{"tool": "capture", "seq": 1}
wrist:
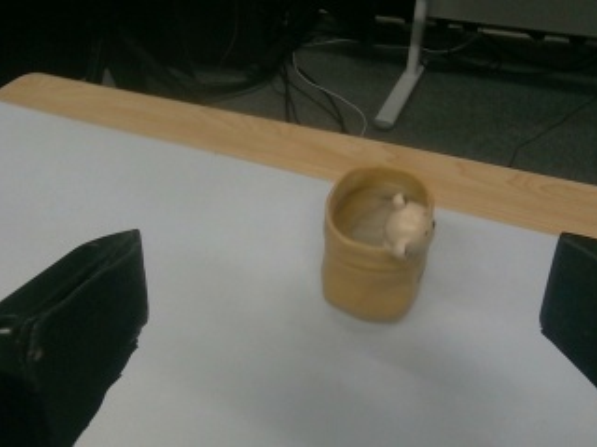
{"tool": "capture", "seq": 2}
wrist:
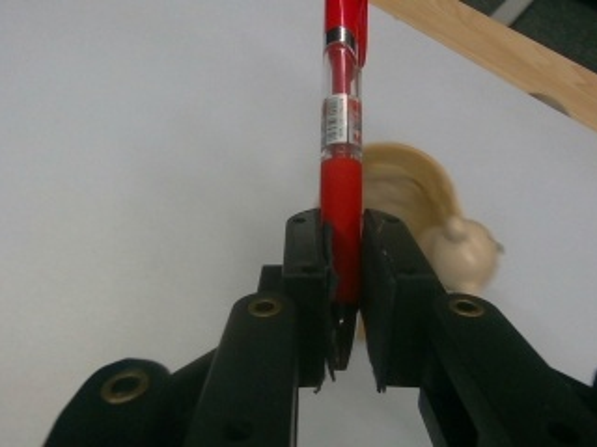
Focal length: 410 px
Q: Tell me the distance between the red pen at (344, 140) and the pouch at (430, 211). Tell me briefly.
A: Just about 13.0 centimetres.
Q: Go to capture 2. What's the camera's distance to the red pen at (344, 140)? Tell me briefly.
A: Somewhere near 9.2 centimetres.
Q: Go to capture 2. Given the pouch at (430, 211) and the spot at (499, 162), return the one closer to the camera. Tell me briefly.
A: The pouch at (430, 211), by the look of it.
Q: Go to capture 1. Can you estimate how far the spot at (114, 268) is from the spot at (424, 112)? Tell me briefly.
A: About 169.2 centimetres apart.
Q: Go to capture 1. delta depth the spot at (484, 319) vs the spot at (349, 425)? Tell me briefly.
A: by 4.1 centimetres
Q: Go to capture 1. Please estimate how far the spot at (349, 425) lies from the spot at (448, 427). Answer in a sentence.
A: I'd say 5.9 centimetres.
